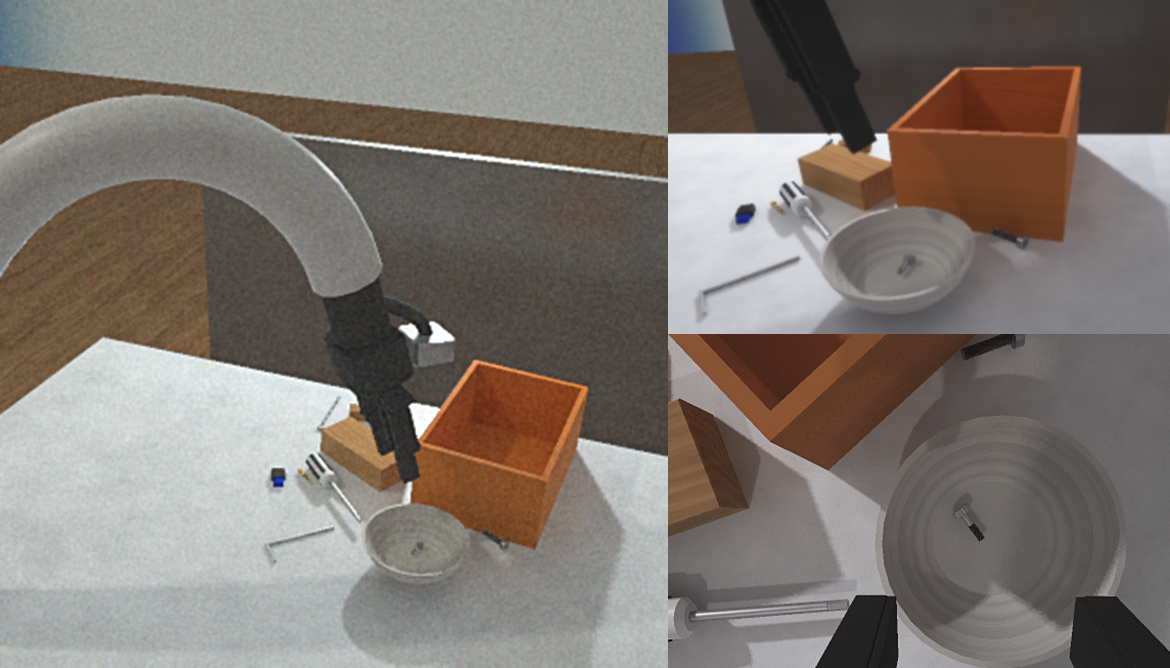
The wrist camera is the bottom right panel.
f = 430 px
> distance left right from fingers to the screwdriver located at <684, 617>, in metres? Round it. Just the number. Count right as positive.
-0.13
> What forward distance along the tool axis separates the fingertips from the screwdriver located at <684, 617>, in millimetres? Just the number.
81
